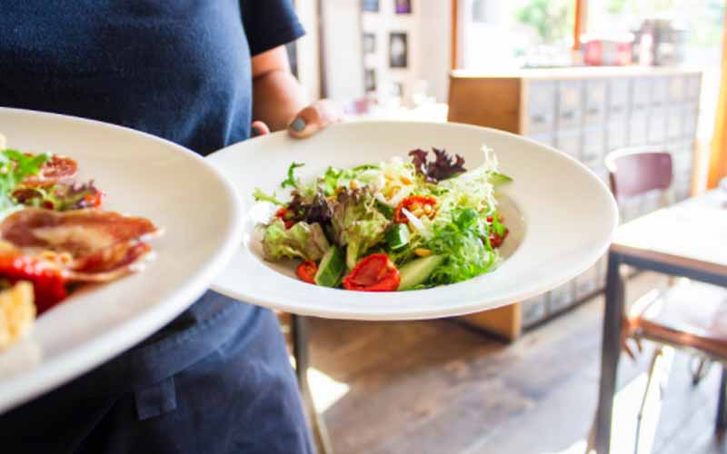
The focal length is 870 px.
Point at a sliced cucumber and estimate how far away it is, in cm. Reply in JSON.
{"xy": [418, 271], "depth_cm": 63.9}
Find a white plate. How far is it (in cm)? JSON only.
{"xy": [532, 212], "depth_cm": 67.3}
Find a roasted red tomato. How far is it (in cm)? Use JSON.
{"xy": [373, 275], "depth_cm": 62.1}
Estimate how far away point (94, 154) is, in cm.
55.0
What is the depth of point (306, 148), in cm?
74.4
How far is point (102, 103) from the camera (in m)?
0.654
